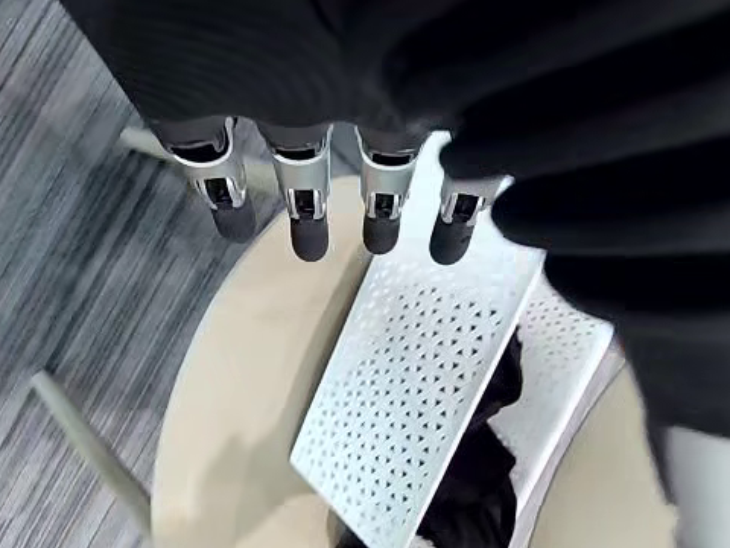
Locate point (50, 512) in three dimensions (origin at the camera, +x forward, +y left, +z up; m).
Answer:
(0.694, 0.467, -0.356)

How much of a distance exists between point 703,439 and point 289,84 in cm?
12.8

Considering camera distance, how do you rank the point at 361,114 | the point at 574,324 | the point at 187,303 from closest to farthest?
the point at 361,114, the point at 574,324, the point at 187,303

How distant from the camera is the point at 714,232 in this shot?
0.07 m

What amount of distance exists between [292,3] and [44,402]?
743 mm

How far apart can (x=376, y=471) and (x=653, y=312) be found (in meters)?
0.28

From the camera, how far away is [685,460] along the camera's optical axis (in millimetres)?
120

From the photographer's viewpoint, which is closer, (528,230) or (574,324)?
(528,230)

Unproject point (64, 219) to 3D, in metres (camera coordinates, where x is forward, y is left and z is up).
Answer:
(0.603, 0.373, 0.066)

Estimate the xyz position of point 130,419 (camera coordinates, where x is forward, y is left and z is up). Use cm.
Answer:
(73.0, 36.6, -22.8)

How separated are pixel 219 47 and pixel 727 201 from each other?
8.2cm

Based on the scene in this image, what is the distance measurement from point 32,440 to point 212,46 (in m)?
0.76

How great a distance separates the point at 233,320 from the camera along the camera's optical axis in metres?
0.31

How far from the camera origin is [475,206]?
144mm

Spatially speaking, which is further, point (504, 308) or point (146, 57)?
point (504, 308)

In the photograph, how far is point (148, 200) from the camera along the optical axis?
65.9 cm

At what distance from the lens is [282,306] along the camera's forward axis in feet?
1.09

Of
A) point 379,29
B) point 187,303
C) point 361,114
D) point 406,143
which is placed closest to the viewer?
point 379,29

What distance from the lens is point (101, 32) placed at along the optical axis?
8.0cm

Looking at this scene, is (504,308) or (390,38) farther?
(504,308)

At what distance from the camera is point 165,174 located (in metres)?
0.66

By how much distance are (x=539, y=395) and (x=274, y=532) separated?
300mm

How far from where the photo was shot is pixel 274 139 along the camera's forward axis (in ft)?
0.38
